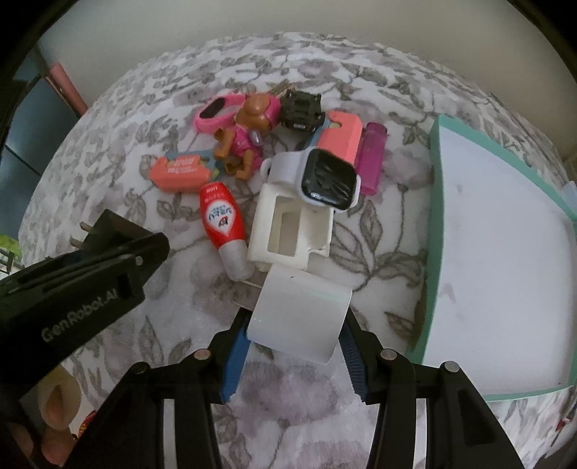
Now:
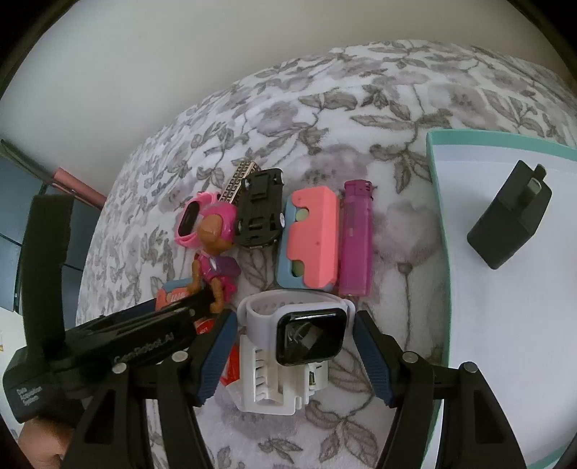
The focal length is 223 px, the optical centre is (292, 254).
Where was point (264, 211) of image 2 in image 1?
[308, 109]
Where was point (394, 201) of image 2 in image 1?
[400, 147]
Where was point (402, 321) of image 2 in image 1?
[397, 222]
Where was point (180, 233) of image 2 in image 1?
[202, 117]
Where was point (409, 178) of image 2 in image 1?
[414, 139]
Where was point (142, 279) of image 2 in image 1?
[129, 158]
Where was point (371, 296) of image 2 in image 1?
[375, 197]
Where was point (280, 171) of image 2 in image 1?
[320, 96]
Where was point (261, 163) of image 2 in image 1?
hidden
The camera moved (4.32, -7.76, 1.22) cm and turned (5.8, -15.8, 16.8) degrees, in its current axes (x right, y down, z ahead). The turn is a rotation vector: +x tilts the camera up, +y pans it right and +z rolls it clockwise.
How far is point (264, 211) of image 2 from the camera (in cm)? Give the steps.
Same point in image 1: (308, 109)
Lens distortion: too large to triangulate
Depth by eye: about 15.6 cm
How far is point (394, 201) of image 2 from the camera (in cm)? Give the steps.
Same point in image 1: (400, 147)
Lens distortion: too large to triangulate
Depth by eye: about 14.1 cm
